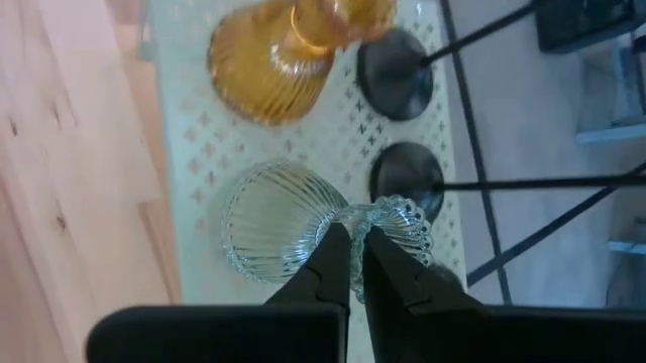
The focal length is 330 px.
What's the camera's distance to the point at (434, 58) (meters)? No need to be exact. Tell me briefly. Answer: Close to 0.22 m.
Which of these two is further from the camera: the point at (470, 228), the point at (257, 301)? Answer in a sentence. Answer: The point at (470, 228), it's more distant.
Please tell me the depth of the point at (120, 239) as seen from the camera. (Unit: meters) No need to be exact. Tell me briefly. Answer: Depth: 0.27 m.
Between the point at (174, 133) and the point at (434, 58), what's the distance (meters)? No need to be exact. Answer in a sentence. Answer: I get 0.17 m.
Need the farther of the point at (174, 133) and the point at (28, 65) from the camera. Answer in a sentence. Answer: That would be the point at (28, 65).
